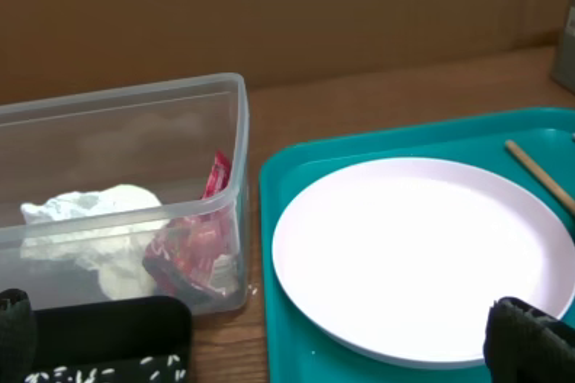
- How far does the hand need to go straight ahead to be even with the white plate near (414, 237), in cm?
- about 20.0 centimeters
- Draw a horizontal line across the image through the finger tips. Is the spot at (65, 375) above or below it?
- below
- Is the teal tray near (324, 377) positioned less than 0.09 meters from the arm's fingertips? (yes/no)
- no
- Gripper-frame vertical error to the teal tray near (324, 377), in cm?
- down 15.2 centimeters
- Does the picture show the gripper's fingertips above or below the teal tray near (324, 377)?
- above
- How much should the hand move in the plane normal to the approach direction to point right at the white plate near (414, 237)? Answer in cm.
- right 10.7 centimeters, down 12.9 centimeters
